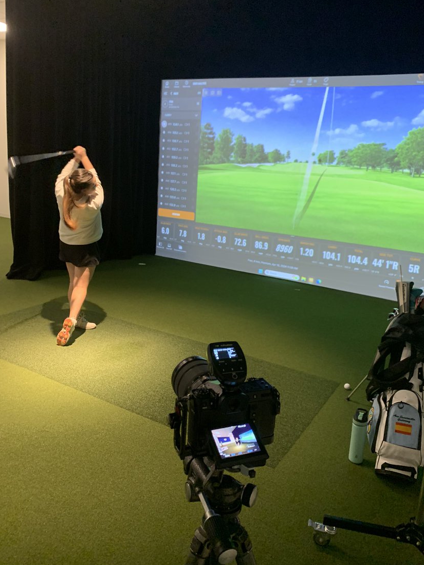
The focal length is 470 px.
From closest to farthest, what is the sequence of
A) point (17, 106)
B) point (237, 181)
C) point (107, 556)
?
point (107, 556) → point (17, 106) → point (237, 181)

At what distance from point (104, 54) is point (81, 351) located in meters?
3.73

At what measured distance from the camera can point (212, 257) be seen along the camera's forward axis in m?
5.76

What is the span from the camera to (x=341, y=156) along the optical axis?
15.8 ft

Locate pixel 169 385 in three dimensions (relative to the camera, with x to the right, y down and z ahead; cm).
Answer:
(-25, 61, 280)

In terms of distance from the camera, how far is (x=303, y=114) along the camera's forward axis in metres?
4.96

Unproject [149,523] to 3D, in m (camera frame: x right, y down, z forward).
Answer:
(-0.23, 0.89, 1.76)

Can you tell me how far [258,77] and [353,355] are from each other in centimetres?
332

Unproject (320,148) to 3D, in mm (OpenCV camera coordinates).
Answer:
(1140, -1406, 4920)

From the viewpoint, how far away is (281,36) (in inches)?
193

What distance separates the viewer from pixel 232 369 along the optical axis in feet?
3.38

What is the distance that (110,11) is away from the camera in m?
5.04

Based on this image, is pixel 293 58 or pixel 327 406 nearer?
pixel 327 406

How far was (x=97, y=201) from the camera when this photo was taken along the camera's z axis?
10.7 feet

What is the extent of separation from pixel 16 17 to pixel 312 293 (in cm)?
394

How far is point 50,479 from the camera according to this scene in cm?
197

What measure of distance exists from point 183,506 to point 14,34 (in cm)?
457

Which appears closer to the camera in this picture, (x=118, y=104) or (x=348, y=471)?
(x=348, y=471)

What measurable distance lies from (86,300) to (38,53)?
2551mm

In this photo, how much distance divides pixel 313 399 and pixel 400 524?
1102 mm

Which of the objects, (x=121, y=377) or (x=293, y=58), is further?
(x=293, y=58)

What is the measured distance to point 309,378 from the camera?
298cm

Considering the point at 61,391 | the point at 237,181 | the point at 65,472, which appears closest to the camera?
the point at 65,472
